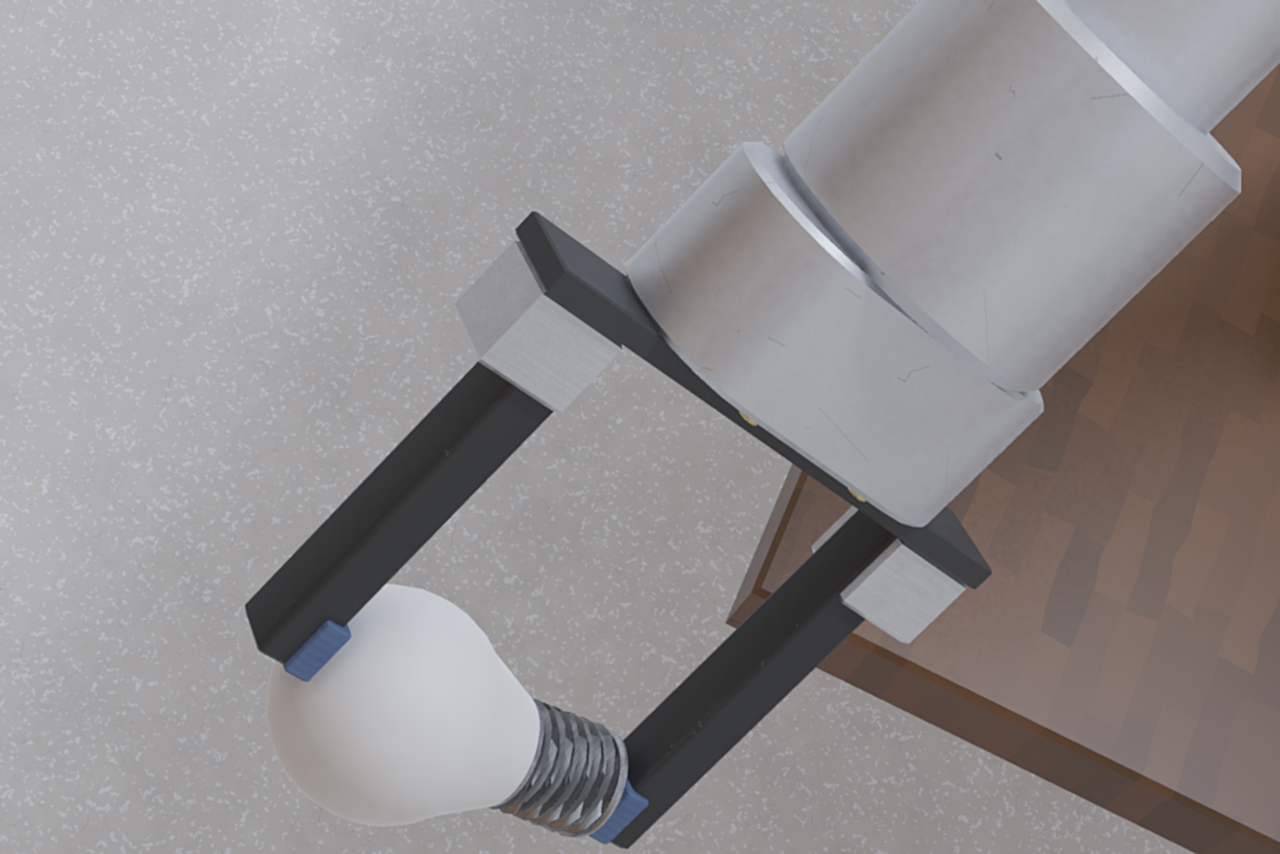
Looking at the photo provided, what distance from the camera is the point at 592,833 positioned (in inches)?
24.95

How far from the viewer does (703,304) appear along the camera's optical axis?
1.819 feet

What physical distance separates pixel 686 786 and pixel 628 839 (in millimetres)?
18

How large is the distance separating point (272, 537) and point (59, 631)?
125mm

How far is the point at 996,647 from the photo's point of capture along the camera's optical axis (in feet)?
2.754

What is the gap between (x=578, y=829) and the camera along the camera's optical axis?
63.0cm

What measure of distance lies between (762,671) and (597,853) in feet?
3.049

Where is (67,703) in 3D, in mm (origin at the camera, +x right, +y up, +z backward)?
(-294, -142, -1494)

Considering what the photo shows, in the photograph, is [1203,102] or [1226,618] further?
[1226,618]

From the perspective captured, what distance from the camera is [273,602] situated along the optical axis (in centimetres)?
58.1

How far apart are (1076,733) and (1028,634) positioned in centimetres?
3.2

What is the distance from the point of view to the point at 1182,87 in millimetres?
549

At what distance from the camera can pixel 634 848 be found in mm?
1542

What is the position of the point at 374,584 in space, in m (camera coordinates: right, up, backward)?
(-0.053, -0.031, -0.577)

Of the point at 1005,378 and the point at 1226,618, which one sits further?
the point at 1226,618

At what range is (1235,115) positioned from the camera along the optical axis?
36.93 inches

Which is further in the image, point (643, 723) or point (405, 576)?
point (405, 576)
